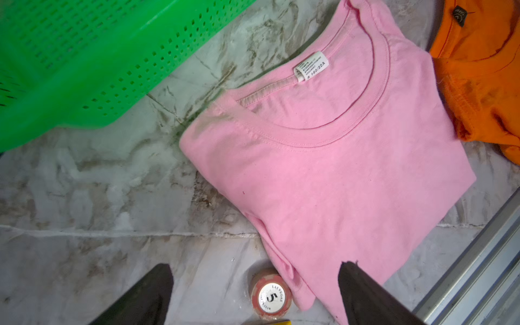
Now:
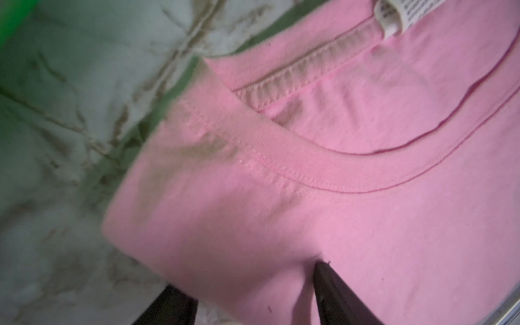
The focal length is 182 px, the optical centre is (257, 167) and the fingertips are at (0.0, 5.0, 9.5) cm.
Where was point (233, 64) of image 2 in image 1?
[236, 91]
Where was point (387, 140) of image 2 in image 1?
[306, 124]
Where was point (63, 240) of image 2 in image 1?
[156, 158]
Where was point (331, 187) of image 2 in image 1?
[275, 140]
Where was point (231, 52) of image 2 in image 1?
[235, 87]
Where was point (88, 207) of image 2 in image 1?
[169, 145]
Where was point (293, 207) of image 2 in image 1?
[256, 144]
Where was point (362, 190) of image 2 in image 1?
[293, 145]
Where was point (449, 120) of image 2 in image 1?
[340, 117]
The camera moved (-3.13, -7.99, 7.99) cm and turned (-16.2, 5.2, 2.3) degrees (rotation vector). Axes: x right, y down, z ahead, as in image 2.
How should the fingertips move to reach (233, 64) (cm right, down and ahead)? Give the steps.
In image 1: (236, 91)
Lens distortion: small, but non-square pixels can throw off triangulation
Depth: about 7.7 cm
Right of the camera: about -1.0 cm
Down from the camera: about -4.1 cm
Offset = (right, down, depth) - fingertips = (-1.0, -4.1, 7.7) - (0.0, 5.0, 9.5) = (-1.0, -9.1, -1.8) cm
Between the fingers? no
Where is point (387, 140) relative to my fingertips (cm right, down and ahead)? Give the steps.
In image 1: (306, 124)
Lens distortion: small
Corrected for the turn = (306, 124) rotated by (16.2, -5.2, -2.3) degrees = (290, 64)
Disparity in x = 290 - 387 = -97 px
Pixels from centre = 290 - 257 = 33 px
Depth = (focal length * move right - pixels from centre * move ahead) / disparity = (182 * (-3.13) - 33 * 7.99) / (-97) = (-569.66 - 263.67) / (-97) = -833.33 / (-97) = 8.6 cm
Right of the camera = (x - centre x) * depth / focal length = (387 - 257) * 8.6 / 182 = 6.1 cm
Down from the camera = (y - centre y) * depth / focal length = (140 - 167) * 8.6 / 182 = -1.3 cm
Offset = (right, down, depth) - fingertips = (6.1, -1.3, 8.6) - (0.0, 5.0, 9.5) = (6.1, -6.3, -0.9) cm
Between the fingers? no
